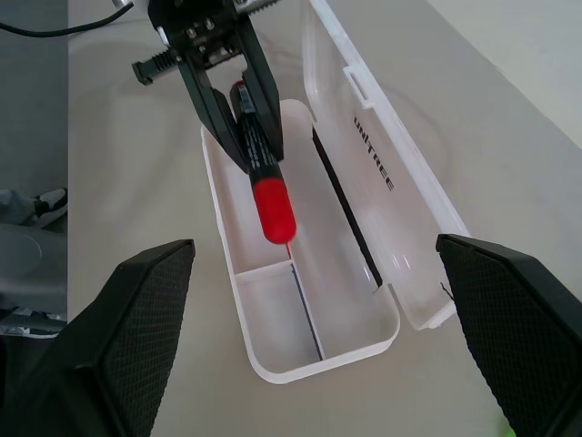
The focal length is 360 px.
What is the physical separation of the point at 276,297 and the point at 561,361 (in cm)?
16.7

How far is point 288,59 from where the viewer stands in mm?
320

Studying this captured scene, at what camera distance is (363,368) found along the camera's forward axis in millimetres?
190

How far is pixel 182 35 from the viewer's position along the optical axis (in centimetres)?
18.2

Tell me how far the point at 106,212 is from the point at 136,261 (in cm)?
19.8

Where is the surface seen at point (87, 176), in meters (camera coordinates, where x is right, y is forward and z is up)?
(-0.150, 0.268, 0.032)

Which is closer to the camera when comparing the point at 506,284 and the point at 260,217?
the point at 506,284

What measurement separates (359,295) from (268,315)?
5.5cm

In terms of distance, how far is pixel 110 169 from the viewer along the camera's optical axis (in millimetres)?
270

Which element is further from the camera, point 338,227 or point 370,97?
point 338,227

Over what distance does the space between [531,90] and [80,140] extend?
14.76 inches

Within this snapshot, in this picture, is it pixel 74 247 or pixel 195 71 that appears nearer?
pixel 195 71

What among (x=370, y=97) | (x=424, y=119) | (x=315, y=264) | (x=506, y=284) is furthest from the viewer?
(x=424, y=119)

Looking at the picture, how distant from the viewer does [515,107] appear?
28.8 cm

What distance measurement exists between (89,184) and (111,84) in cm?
10.8

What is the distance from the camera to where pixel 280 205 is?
0.177 m

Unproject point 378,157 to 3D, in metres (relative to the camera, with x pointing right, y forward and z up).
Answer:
(0.048, 0.185, 0.031)

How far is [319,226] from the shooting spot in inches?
9.30

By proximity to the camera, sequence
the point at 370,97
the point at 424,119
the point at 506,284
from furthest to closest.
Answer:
the point at 424,119
the point at 370,97
the point at 506,284

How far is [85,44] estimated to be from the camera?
347 mm

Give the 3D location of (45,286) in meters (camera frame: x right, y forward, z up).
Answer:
(-0.256, 0.378, -0.072)

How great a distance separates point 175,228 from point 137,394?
184 mm

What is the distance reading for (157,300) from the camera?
0.076m
